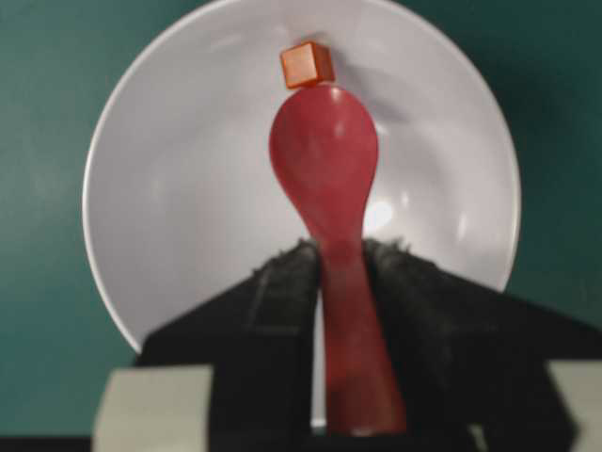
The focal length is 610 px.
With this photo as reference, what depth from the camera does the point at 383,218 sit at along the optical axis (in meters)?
0.258

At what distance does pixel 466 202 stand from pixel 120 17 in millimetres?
183

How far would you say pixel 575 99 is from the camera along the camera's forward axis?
25.7cm

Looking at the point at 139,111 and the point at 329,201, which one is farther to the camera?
the point at 139,111

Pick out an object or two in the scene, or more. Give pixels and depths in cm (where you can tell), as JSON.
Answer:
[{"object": "red block", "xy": [308, 64], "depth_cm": 22.5}, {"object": "magenta-pink spoon", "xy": [326, 160]}, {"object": "white bowl", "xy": [180, 188], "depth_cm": 25.8}]

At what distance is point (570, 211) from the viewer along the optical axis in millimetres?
258

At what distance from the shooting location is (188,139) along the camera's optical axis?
0.847 ft

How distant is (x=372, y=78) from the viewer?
242 mm

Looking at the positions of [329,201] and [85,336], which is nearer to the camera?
[329,201]

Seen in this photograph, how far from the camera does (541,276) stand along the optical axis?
0.855ft

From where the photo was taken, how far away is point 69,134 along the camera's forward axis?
0.295 metres

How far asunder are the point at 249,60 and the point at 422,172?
8.3cm

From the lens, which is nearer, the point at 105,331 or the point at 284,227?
the point at 284,227

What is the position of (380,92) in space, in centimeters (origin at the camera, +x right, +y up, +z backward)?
(3.3, 5.7, -24.5)

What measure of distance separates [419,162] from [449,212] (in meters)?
0.025

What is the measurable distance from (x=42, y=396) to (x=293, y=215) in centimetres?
15.5

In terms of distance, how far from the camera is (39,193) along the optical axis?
29.7 centimetres

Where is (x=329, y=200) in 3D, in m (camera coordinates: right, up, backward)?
(0.009, 0.010, -0.175)
